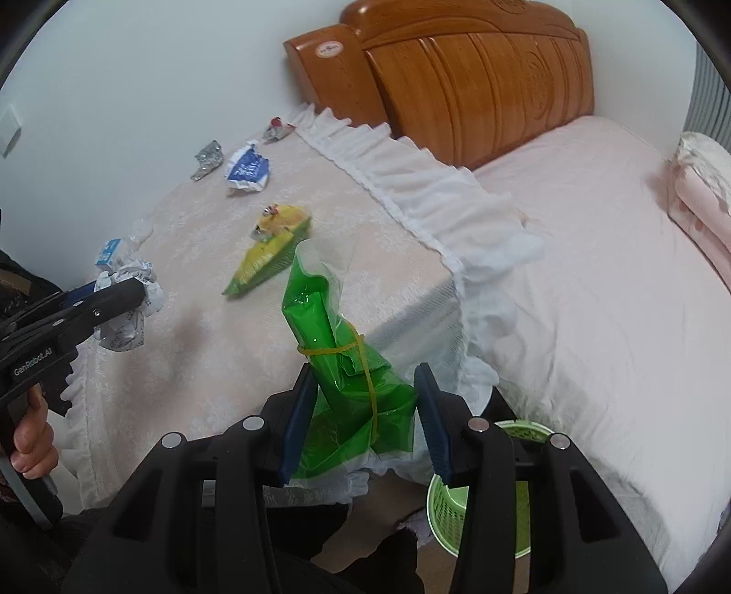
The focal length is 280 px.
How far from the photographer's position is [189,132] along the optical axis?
44.7 centimetres

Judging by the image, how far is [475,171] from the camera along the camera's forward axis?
735 millimetres

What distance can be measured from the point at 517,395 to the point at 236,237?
1.853 ft

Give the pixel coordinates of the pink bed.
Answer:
[616,274]

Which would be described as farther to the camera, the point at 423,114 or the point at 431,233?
the point at 423,114

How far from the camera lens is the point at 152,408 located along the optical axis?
233 millimetres

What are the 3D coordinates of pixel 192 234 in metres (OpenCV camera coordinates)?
(-0.274, -0.107, 0.380)

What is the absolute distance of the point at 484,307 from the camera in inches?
10.41

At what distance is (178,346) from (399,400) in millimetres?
271

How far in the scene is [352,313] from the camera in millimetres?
233

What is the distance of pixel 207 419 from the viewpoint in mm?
213

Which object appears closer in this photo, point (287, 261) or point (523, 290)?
point (287, 261)

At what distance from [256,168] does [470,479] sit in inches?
17.11

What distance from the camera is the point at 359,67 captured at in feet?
1.439

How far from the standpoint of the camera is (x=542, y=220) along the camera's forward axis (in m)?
0.600

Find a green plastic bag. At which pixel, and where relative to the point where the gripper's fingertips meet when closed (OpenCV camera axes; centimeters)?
[347,365], offset (-0.8, -0.9, -1.1)

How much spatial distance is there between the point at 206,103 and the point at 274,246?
48.1cm

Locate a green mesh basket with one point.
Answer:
(457, 512)

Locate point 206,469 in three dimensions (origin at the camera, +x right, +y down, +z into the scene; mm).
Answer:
(-46, 49, 62)

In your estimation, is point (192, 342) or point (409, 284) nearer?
point (409, 284)
